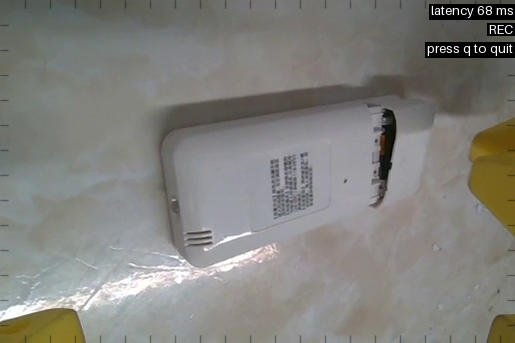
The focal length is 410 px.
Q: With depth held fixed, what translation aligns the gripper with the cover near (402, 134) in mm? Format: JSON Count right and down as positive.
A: {"right_mm": 58, "down_mm": -5}
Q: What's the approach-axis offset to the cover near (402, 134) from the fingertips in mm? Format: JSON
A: {"estimate_mm": 124}
